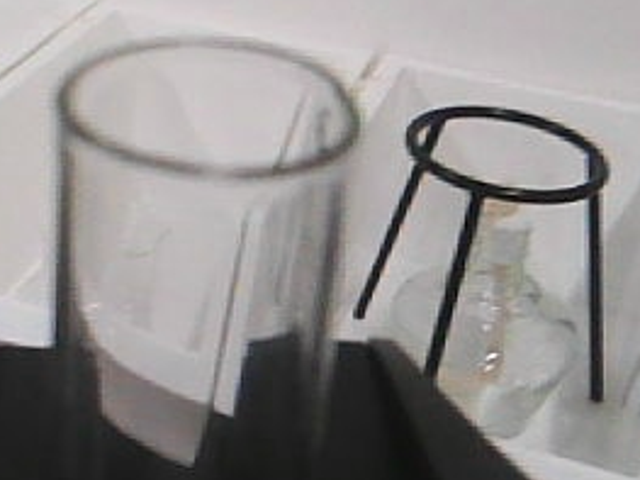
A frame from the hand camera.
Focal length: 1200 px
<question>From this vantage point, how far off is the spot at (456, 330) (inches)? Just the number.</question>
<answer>20.2</answer>
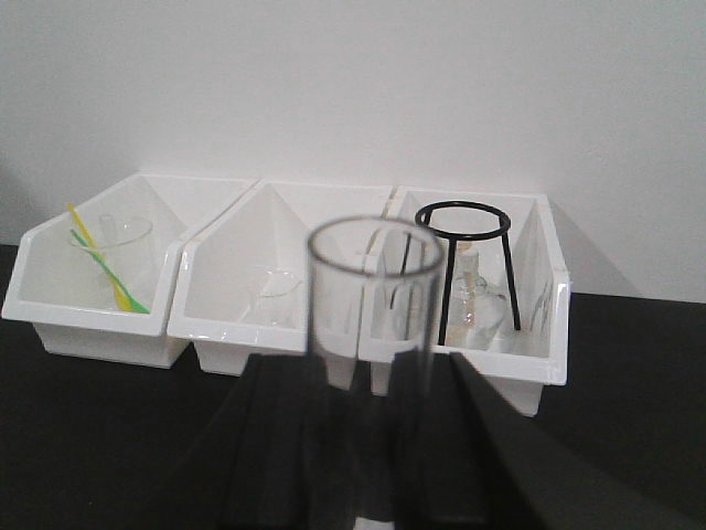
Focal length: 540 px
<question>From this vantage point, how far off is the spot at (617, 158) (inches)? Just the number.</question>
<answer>21.5</answer>
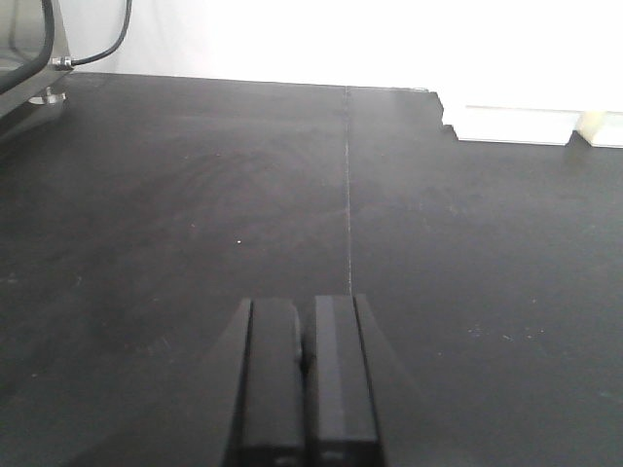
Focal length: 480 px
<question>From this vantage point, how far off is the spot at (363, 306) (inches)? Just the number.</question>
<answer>4.2</answer>
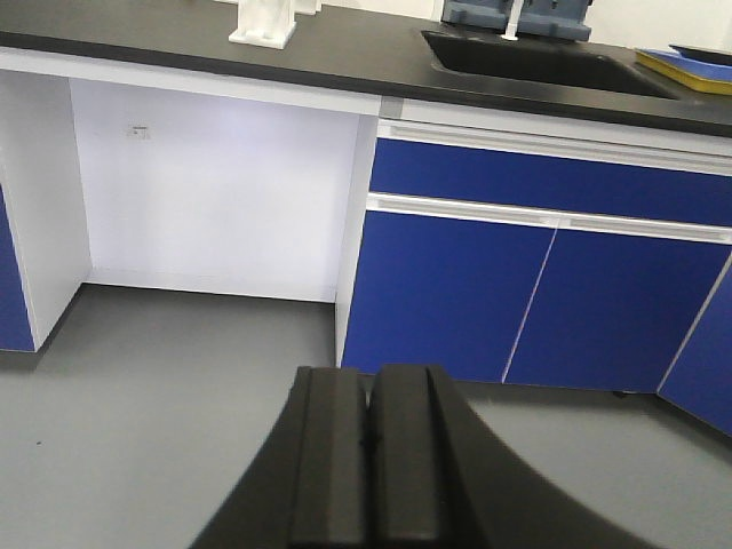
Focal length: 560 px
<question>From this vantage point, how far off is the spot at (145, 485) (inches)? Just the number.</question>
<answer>41.9</answer>
